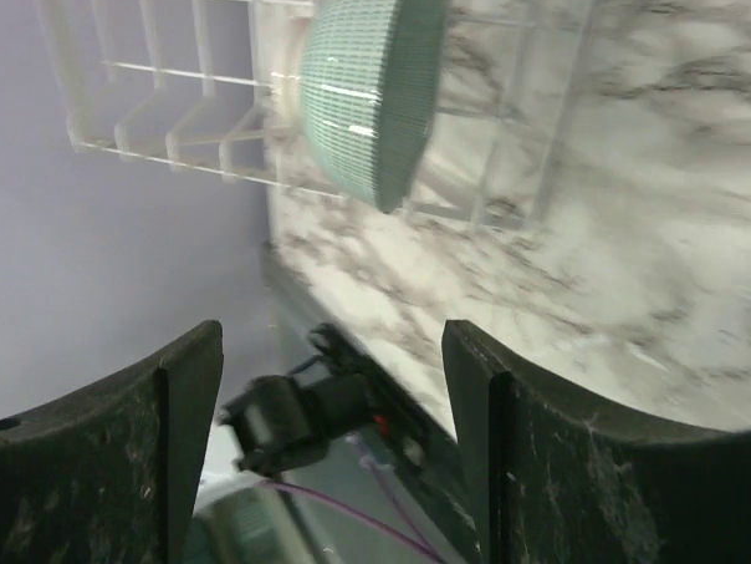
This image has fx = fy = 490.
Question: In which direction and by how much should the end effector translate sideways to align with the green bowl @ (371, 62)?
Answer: 1.3 centimetres right

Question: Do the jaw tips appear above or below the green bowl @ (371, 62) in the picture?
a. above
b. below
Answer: b.

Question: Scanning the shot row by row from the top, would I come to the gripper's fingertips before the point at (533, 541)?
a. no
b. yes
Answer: b.

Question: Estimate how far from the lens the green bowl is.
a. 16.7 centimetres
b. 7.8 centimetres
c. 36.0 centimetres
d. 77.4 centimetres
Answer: a.

